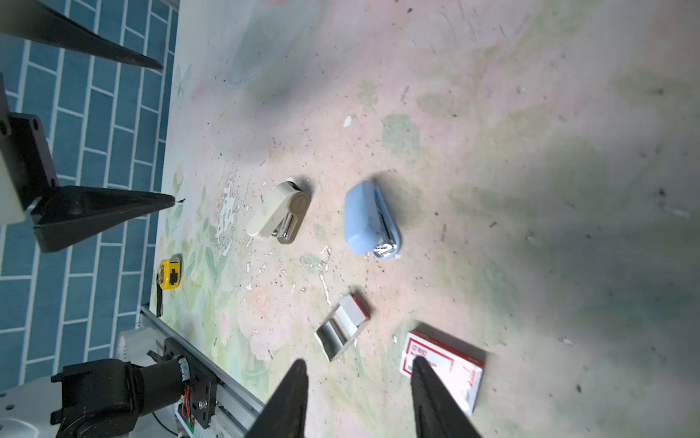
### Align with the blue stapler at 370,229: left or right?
Right.

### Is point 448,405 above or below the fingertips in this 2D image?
Below.

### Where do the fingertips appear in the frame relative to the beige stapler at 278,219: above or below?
Below.

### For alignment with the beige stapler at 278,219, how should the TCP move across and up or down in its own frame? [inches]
3.1 inches to the left; 0.8 inches down.

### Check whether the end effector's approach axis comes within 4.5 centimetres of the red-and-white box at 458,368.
No.

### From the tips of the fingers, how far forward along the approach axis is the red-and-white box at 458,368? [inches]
1.7 inches.

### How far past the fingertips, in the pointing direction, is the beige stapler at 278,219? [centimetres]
17.3 centimetres.

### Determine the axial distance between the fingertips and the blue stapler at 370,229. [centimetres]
9.6 centimetres.

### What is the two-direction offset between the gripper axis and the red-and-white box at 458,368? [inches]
2.7 inches to the right; 2.4 inches down.

